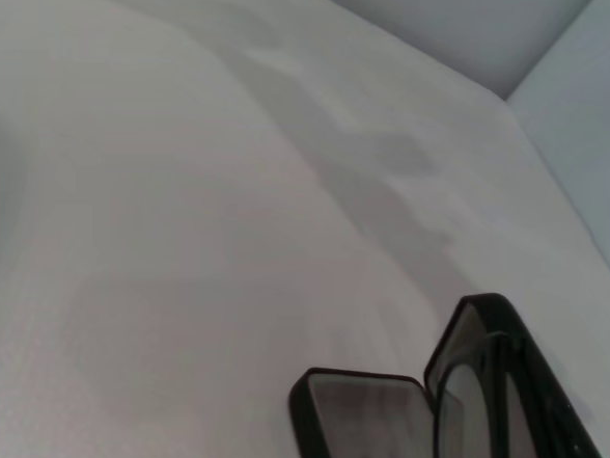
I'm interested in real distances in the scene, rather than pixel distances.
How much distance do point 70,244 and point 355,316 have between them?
0.146 meters

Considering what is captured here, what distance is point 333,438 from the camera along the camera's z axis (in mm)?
256

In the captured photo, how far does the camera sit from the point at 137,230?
286mm

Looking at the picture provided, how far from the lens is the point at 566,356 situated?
1.361 ft

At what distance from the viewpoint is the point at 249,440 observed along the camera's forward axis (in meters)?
0.246

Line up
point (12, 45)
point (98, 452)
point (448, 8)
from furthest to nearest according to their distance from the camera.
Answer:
point (448, 8) > point (12, 45) > point (98, 452)

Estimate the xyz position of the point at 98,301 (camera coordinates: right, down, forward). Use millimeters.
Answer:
(-81, 28, 249)

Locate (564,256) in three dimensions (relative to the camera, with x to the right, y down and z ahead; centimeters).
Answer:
(21.4, 2.2, 52.0)

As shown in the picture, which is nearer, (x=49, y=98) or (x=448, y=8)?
(x=49, y=98)

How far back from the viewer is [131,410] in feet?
0.745

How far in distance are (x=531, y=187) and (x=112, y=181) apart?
41.7cm

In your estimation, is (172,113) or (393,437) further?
(172,113)

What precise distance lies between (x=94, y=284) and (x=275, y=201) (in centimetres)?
12.9

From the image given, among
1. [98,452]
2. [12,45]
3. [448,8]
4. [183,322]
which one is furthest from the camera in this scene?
[448,8]

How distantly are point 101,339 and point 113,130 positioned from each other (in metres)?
0.126

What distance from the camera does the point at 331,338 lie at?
1.010 feet

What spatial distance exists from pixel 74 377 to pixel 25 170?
0.100 m

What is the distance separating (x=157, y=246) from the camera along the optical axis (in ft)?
0.936

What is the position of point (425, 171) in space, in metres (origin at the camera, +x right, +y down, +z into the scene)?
(0.094, -0.045, 0.489)

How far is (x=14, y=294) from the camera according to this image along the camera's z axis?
0.758 ft

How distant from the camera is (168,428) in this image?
0.231 metres

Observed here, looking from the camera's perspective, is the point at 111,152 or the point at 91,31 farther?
the point at 91,31

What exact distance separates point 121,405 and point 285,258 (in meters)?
0.126
